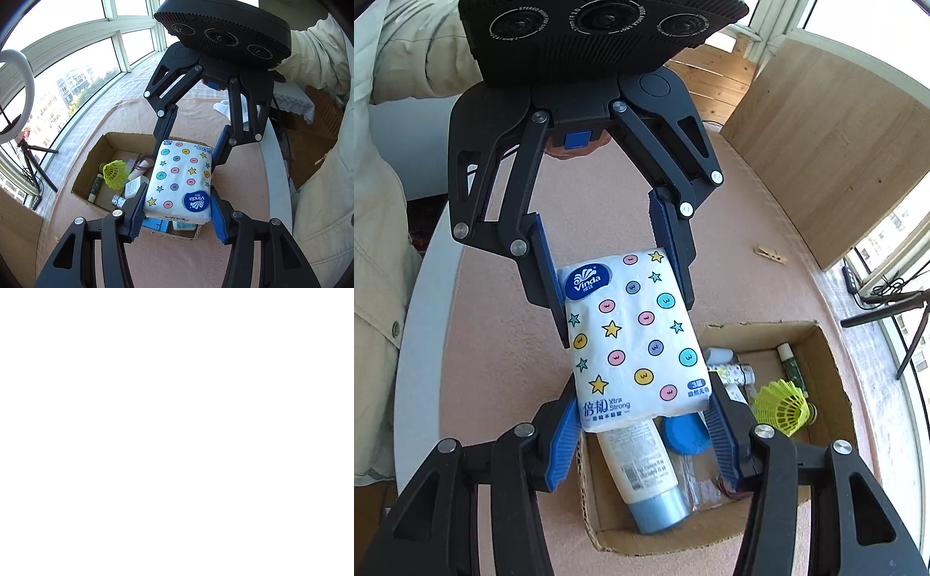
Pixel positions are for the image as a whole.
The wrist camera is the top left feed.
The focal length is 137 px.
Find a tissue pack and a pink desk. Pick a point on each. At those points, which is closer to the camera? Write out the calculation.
Tissue pack: pixel (179, 179), depth ≈ 11.2 cm
Pink desk: pixel (177, 261), depth ≈ 17.5 cm
Depths: 11.2 < 17.5
Closer to the camera: tissue pack
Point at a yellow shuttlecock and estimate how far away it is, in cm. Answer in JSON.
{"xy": [115, 174], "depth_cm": 25.6}
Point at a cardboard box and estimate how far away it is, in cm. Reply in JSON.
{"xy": [95, 159], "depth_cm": 28.0}
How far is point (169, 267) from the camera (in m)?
0.169
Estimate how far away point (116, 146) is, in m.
0.332
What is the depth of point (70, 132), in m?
0.453
